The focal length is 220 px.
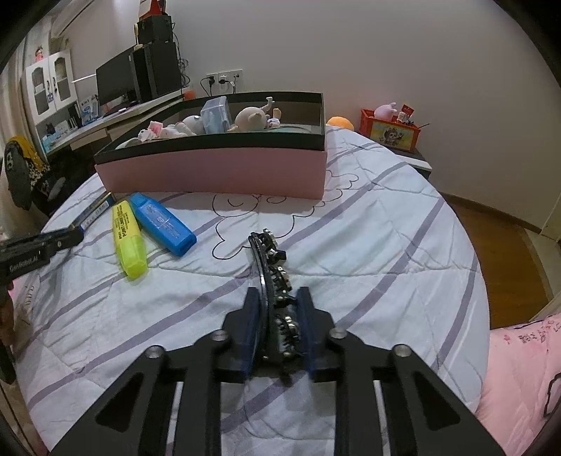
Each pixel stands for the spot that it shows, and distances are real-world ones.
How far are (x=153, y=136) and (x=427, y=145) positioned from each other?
1539 millimetres

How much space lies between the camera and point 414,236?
0.474 feet

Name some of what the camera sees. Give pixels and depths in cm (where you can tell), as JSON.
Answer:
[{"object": "clear plastic case", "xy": [216, 114]}, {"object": "pale doll", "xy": [251, 119], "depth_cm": 21.8}, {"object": "black hair comb", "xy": [274, 267], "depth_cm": 13.2}]

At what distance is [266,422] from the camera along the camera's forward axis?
73mm

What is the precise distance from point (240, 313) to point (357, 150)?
0.250m

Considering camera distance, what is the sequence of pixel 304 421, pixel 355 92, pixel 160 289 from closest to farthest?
pixel 304 421 < pixel 160 289 < pixel 355 92

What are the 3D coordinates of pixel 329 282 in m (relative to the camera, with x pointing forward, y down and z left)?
(0.125, 0.025, -0.032)

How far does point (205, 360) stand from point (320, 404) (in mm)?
59

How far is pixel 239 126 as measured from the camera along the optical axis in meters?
0.229

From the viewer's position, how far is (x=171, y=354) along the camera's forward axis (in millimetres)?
69

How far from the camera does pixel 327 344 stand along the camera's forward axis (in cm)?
7.4

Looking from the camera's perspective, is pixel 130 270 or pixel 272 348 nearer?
pixel 272 348

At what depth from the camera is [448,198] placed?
1.288 metres

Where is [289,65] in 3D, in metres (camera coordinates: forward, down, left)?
(0.949, -1.013, -0.079)

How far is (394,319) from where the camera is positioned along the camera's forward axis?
10.3 cm

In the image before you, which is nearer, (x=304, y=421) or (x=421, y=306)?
(x=304, y=421)

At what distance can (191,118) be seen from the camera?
0.240 m

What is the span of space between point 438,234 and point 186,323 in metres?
0.199
